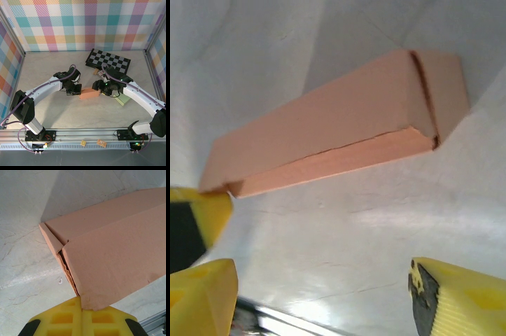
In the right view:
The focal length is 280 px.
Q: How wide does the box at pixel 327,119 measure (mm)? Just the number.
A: 44
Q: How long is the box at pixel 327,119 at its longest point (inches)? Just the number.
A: 7.1
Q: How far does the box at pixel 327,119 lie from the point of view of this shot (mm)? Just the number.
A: 128
